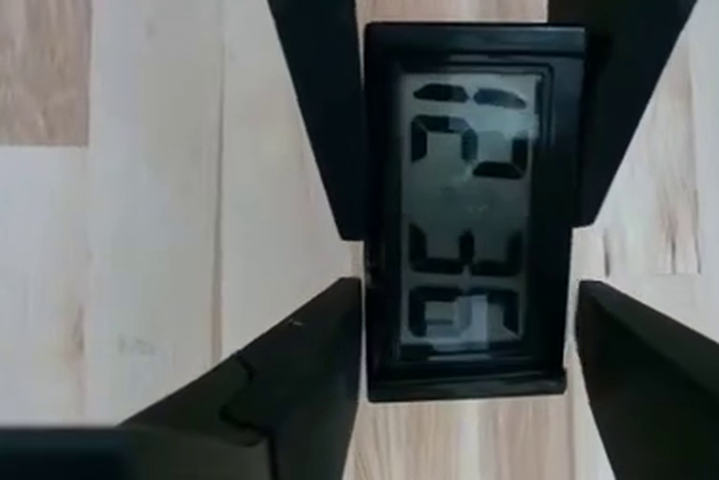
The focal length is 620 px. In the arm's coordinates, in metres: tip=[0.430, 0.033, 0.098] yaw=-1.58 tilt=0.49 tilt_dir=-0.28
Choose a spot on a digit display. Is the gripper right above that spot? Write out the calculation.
Digit display: at (473, 207)
Spot straight below the gripper: (473, 304)
Gap right in the image ≈ -0.003 m
Gap up in the image ≈ 0.015 m
Image right, in the arm's axes = (cos(yaw), sin(yaw)) = (cos(-1.58), sin(-1.58)) = (-0.009, -1.000)
Image up, in the arm's axes = (-sin(yaw), cos(yaw)) = (1.000, -0.009)
Move = gap right × image right + gap up × image up = -0.003 × (-0.009, -1.000) + 0.015 × (1.000, -0.009) = (0.015, 0.003) m
Target = tip + move = (0.430, 0.033) + (0.015, 0.003) = (0.445, 0.036) m
Length of the move = √(0.015² + 0.003²) = 0.015 m
Lined up (within 0.02 m)? 0.015 < 0.02, so yes
